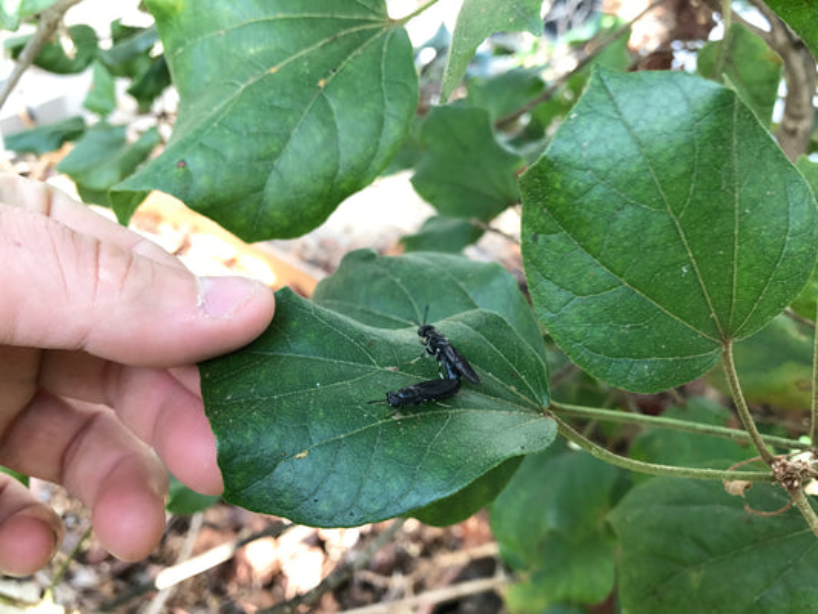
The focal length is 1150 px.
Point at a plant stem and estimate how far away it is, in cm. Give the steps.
Pixel: (674, 424)
Edge pixels: (551, 406), (809, 445)
Span in the image = sqrt((809 - 551)**2 + (445 - 406)**2) = 261 px
Actual span ~ 6.1 cm
Depth = focal length * actual span / span in the image = 1150 * 6.1 / 261 = 26.9 cm
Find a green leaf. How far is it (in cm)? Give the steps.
Pixel: (353, 436)
Edge pixels: (212, 427), (547, 396)
Span in the image = sqrt((547 - 212)**2 + (427 - 396)**2) = 336 px
Actual span ~ 6.9 cm
Depth = focal length * actual span / span in the image = 1150 * 6.9 / 336 = 23.6 cm
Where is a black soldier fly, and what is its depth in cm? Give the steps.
Pixel: (422, 392)
Edge pixels: (370, 402), (459, 384)
Span in the image = sqrt((459 - 370)**2 + (402 - 384)**2) = 91 px
Actual span ~ 1.9 cm
Depth = focal length * actual span / span in the image = 1150 * 1.9 / 91 = 24.0 cm
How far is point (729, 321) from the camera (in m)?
0.24
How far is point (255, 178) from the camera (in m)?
0.27
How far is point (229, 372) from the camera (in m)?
0.24
